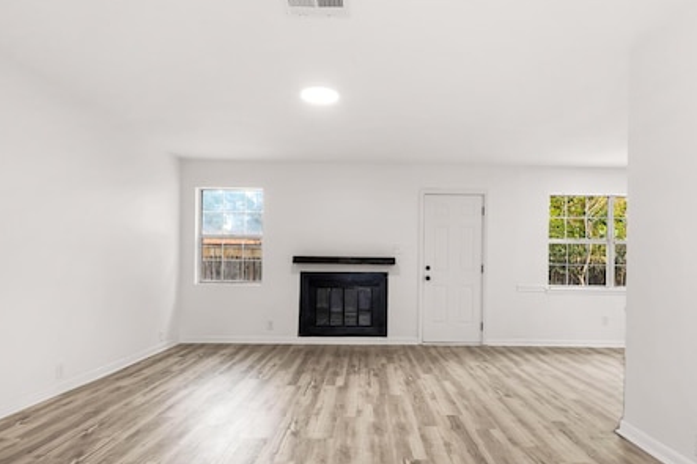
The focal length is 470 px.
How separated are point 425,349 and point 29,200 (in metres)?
4.55

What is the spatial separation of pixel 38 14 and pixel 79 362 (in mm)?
2803

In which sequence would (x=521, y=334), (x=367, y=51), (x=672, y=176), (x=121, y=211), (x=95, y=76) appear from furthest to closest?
1. (x=521, y=334)
2. (x=121, y=211)
3. (x=95, y=76)
4. (x=367, y=51)
5. (x=672, y=176)

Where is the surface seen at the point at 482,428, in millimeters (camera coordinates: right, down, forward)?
(905, 1330, 3052)

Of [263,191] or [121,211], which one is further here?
[263,191]

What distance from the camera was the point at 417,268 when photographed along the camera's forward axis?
6.59 metres

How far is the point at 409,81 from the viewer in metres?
3.66

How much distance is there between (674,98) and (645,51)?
0.48 metres

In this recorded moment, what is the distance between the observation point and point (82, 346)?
4.28 metres

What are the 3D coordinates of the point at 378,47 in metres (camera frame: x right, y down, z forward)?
(0.20, -1.18, 3.12)

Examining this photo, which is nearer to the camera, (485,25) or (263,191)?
(485,25)

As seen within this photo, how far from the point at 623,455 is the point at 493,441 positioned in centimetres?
73

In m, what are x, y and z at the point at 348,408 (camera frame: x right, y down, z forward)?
(0.01, 1.35, 3.52)

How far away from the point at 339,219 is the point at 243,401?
134 inches

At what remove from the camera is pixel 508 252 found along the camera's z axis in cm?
660

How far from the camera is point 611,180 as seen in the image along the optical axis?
21.8ft

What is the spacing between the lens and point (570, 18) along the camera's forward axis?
106 inches

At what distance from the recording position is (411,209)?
6.65 metres

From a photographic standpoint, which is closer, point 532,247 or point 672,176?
point 672,176

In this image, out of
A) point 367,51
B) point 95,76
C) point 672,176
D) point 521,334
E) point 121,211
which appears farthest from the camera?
point 521,334

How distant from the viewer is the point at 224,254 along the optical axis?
6.77 m

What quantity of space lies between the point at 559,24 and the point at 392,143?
2922mm

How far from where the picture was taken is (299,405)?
3.61m
